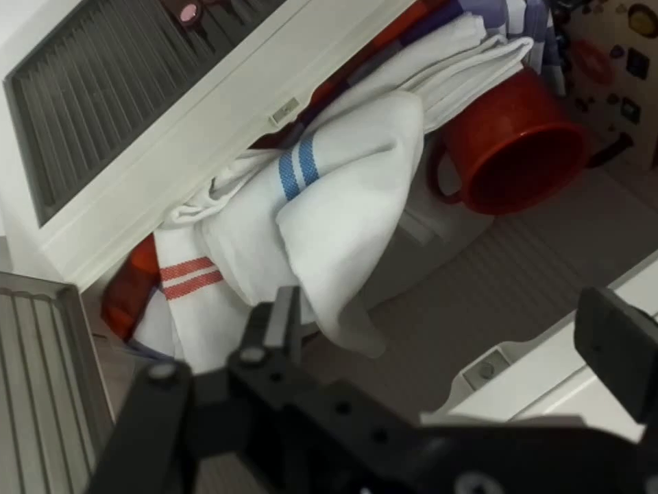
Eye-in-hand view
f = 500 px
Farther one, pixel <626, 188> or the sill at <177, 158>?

Pixel <626, 188>

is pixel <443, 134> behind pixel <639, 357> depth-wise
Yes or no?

Yes

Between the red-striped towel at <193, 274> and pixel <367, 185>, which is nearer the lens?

Pixel <367, 185>

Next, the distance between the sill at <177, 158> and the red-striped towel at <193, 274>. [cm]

8.2 cm

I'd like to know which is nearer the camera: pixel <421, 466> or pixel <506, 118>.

Pixel <421, 466>

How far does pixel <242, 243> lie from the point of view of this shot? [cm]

33.6 cm

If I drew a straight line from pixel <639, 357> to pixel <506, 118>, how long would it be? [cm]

22.6 cm

